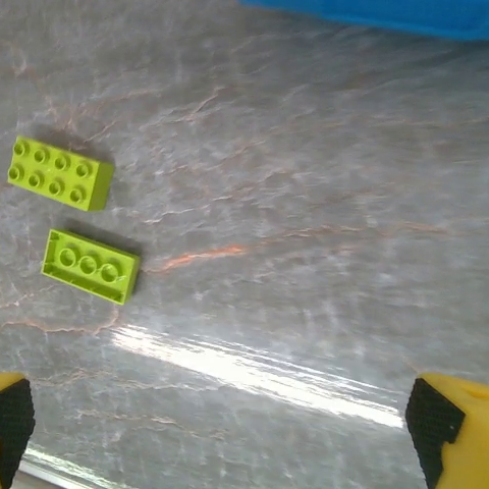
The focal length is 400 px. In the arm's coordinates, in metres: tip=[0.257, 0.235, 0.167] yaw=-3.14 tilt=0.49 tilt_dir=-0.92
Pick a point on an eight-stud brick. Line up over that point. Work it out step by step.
Eight-stud brick: at (59, 173)
Where the gripper would land: (296, 284)
Gap right in the picture ~ -0.145 m
Gap up in the picture ~ 0.067 m
Picture right, in the arm's axes = (cos(yaw), sin(yaw)) = (cos(-3.14), sin(-3.14)) = (-1.000, -0.002)
Picture up, in the arm's axes = (-sin(yaw), cos(yaw)) = (0.002, -1.000)
Move = gap right * picture right + gap up * picture up = -0.145 * (-1.000, -0.002) + 0.067 * (0.002, -1.000) = (0.145, -0.067) m
New position = tip + move = (0.257, 0.235) + (0.145, -0.067) = (0.402, 0.168) m
Distance to move = sqrt(0.145**2 + (-0.067)**2) = 0.160 m
Already lined up (within 0.02 m)? 0.160 >= 0.02, so no
